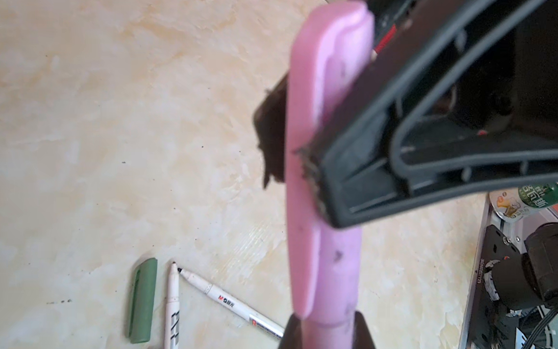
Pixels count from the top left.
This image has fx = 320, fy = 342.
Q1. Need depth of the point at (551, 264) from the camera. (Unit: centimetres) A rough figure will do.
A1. Roughly 36 centimetres from the viewpoint.

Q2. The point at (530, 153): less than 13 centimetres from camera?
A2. yes

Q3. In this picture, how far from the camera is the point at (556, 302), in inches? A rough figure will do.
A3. Maybe 14 inches.

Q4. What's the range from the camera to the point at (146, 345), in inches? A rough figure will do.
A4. About 11 inches.

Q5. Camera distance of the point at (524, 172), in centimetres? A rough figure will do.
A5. I'd estimate 6 centimetres.

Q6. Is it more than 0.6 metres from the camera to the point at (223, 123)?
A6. no

